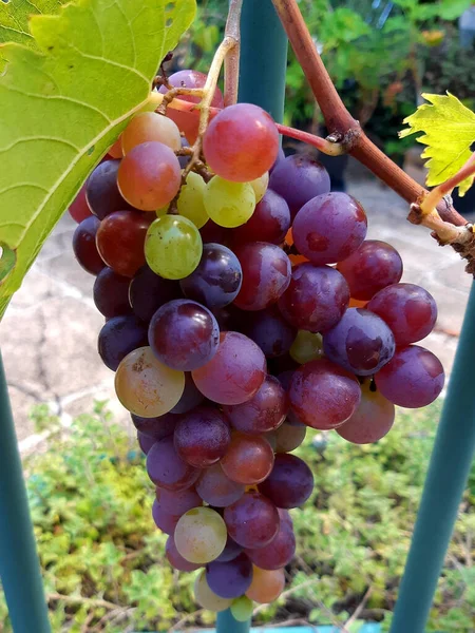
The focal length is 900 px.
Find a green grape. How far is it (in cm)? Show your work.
Location: (148, 384)
Endpoints: (121, 362), (173, 406)
Size in pixels = √((173 - 121)² + (406 - 362)²) = 68 px
Actual size ≈ 2.0 cm
Depth = focal length · actual size / size in pixels = 900 · 2.0 / 68 = 26.5 cm
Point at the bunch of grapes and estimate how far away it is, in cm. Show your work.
Location: (241, 332)
Endpoints: (198, 75), (279, 594)
Size in pixels = √((279 - 198)² + (594 - 75)²) = 525 px
Actual size ≈ 15.6 cm
Depth = focal length · actual size / size in pixels = 900 · 15.6 / 525 = 26.7 cm
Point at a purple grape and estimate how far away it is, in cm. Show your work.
Location: (360, 342)
Endpoints: (324, 336), (395, 348)
Size in pixels = √((395 - 324)² + (348 - 336)²) = 72 px
Actual size ≈ 2.1 cm
Depth = focal length · actual size / size in pixels = 900 · 2.1 / 72 = 26.2 cm
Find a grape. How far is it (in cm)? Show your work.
Location: (241, 142)
Endpoints: (223, 177), (259, 108)
Size in pixels = √((259 - 223)² + (177 - 108)²) = 78 px
Actual size ≈ 2.0 cm
Depth = focal length · actual size / size in pixels = 900 · 2.0 / 78 = 23.1 cm
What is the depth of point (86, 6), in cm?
21.6
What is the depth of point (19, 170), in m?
0.220
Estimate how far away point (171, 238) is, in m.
0.240
